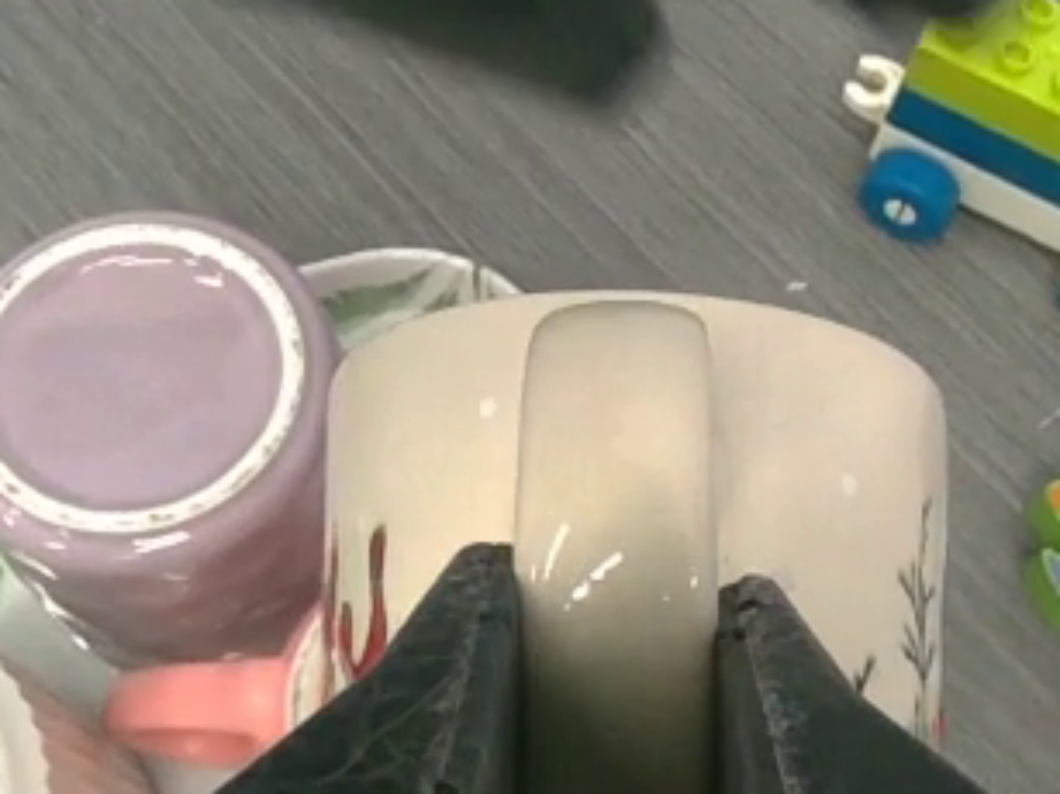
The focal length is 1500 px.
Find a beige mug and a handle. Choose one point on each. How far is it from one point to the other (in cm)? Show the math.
Beige mug: at (688, 440), depth: about 13.6 cm
Handle: at (616, 378), depth: about 13.8 cm
Offset in the image plane: about 0.9 cm
Depth offset = 13.8 - 13.6 = 0.2 cm
Straight-line distance = sqrt(offset in the image plane^2 + depth offset^2) = sqrt(0.9^2 + 0.2^2) = 0.9 cm
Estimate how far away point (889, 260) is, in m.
0.44
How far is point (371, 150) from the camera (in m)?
0.43
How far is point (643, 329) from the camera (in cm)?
14.3
